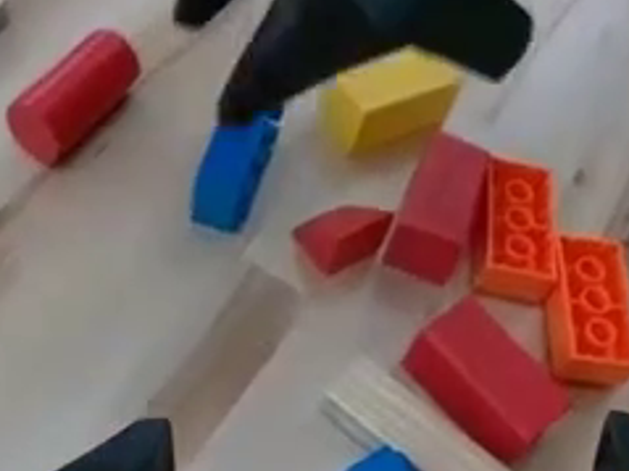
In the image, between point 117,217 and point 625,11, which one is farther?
point 625,11

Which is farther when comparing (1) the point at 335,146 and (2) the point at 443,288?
(1) the point at 335,146

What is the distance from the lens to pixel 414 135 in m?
0.44

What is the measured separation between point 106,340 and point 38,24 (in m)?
0.18

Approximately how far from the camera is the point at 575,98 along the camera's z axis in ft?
1.58

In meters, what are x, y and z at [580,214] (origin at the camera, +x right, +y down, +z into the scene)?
(0.133, -0.010, 0.431)

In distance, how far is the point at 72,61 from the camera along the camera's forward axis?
0.38 m

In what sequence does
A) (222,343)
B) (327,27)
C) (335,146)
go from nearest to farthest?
(327,27) < (222,343) < (335,146)

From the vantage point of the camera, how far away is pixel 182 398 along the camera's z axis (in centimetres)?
33.1

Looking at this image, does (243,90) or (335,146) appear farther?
(335,146)

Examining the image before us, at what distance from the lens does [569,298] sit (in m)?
0.38

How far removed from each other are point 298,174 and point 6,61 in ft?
0.49

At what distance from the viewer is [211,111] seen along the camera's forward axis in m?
0.42

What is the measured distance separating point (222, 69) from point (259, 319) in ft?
0.47

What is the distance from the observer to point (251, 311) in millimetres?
360

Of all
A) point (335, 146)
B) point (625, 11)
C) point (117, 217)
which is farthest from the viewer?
point (625, 11)

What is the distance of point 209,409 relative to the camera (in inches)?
12.99

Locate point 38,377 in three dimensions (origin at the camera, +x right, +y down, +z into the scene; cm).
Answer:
(-10.7, 5.5, 32.4)

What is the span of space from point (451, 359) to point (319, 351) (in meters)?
0.06

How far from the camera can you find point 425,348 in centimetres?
34.0

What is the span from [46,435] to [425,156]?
0.670 ft

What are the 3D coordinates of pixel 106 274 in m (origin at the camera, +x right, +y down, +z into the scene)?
(-0.087, 0.017, 0.356)

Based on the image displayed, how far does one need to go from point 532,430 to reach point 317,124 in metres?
0.19
